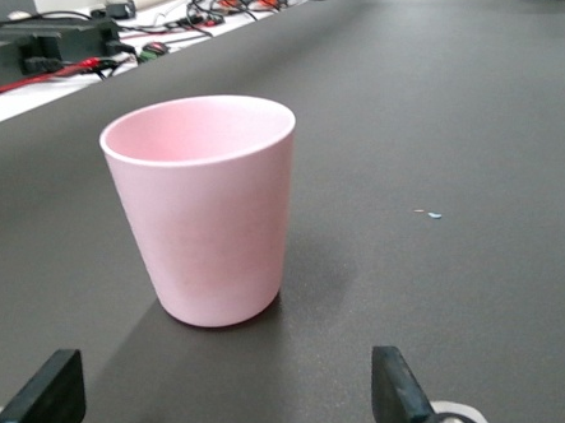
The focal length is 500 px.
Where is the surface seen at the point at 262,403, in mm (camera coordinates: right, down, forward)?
(-7, 68, 176)

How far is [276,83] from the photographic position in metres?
0.548

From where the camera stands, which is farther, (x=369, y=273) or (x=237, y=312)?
(x=369, y=273)

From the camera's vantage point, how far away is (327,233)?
0.272 m

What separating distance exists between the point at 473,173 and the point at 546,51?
1.263ft

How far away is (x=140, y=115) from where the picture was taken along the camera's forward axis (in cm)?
20.7

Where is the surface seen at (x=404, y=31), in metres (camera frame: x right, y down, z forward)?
(0.194, -0.286, 0.781)

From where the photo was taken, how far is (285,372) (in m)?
0.187

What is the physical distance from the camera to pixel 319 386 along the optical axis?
18.1cm

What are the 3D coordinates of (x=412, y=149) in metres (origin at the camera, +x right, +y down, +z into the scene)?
(0.095, -0.046, 0.367)

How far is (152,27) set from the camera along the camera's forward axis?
99.2cm

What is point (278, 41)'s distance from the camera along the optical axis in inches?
30.21

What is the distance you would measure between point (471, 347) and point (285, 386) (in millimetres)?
74

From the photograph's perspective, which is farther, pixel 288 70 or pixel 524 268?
pixel 288 70

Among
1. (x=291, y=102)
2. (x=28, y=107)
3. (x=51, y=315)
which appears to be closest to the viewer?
(x=51, y=315)

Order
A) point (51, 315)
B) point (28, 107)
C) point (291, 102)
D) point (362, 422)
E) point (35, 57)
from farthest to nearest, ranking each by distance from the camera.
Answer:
1. point (35, 57)
2. point (28, 107)
3. point (291, 102)
4. point (51, 315)
5. point (362, 422)

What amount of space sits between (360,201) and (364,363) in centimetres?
12.9

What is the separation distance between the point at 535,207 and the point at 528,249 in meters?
0.048

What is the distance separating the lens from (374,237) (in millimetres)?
267

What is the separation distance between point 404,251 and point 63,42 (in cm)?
58.4

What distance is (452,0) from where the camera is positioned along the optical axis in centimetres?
106.1

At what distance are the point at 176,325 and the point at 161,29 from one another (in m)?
0.866

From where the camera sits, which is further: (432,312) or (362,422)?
(432,312)
